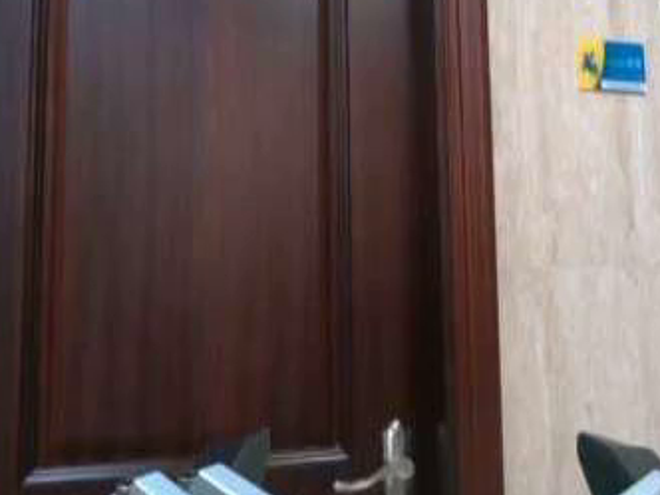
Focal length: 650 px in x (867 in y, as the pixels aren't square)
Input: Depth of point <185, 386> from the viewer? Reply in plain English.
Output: Estimated at 36.6 in.
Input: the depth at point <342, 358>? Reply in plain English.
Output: Approximately 37.9 in.
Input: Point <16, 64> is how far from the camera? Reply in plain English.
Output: 36.2 in, roughly.
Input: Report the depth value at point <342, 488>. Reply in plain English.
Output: It's about 36.6 in away.
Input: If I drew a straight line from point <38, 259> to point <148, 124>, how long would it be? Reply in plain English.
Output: Somewhere around 7.8 in.
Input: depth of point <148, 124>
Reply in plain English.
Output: About 37.2 in from the camera.
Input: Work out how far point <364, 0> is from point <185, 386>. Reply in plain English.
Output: Estimated: 20.0 in.
